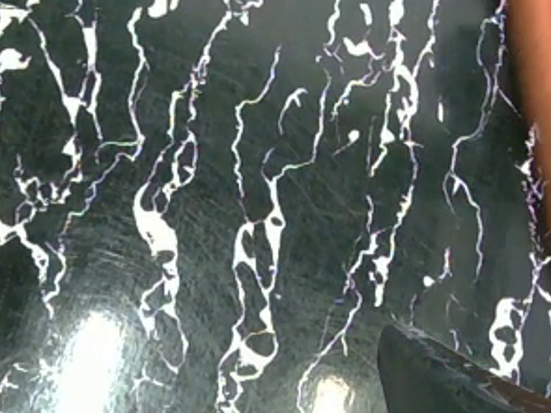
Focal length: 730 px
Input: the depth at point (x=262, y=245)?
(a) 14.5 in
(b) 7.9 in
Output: (a)
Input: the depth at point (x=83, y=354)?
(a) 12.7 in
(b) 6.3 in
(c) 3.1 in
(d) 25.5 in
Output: (a)
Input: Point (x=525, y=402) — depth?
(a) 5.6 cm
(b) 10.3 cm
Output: (b)
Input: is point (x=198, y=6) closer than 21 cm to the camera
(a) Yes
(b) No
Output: (b)
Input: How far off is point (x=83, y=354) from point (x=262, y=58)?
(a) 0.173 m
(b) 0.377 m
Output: (a)
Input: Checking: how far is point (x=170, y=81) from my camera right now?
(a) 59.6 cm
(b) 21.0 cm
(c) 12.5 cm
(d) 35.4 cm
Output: (d)
